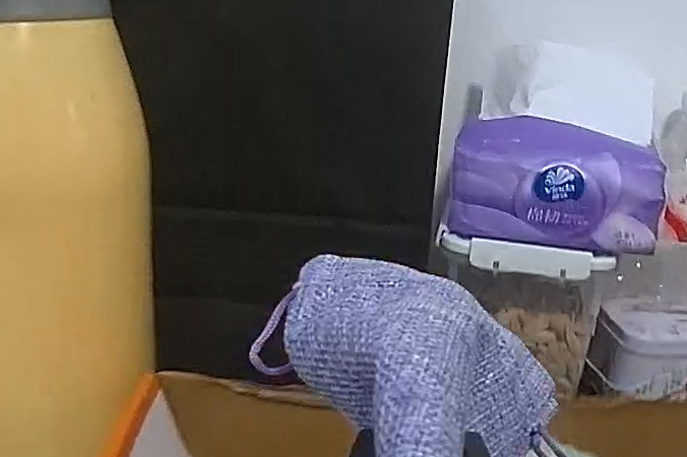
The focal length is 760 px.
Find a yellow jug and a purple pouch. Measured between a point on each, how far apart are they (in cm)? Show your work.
Yellow jug: at (22, 148), depth: about 31.6 cm
Purple pouch: at (525, 181), depth: about 47.3 cm
Difference in the image plane: about 25.0 cm
Depth difference = 47.3 - 31.6 = 15.7 cm
Straight-line distance = sqrt(difference in the image plane^2 + depth difference^2) = sqrt(25.0^2 + 15.7^2) = 29.5 cm
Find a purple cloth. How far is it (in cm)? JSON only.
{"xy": [389, 341], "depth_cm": 15.6}
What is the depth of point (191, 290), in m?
0.501
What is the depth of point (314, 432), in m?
0.400
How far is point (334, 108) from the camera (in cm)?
47.1
